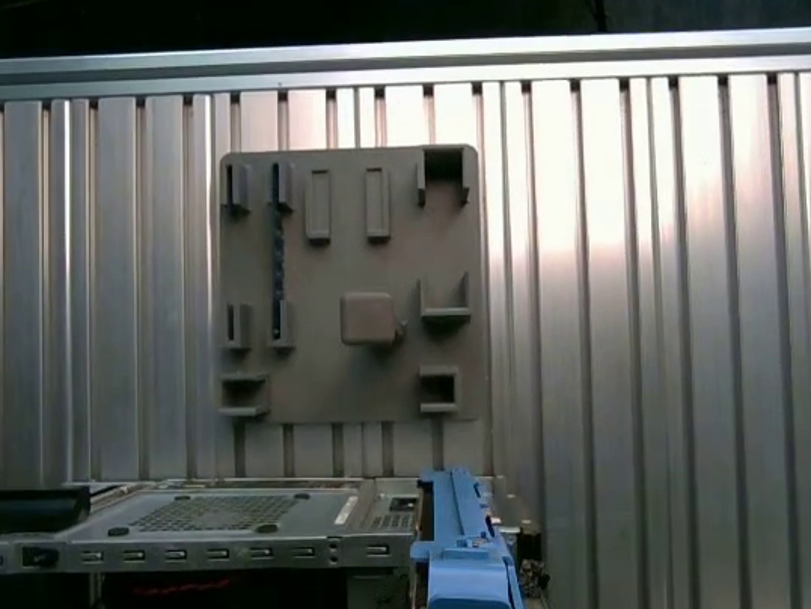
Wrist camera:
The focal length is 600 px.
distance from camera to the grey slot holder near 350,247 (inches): 18
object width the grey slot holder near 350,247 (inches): 8
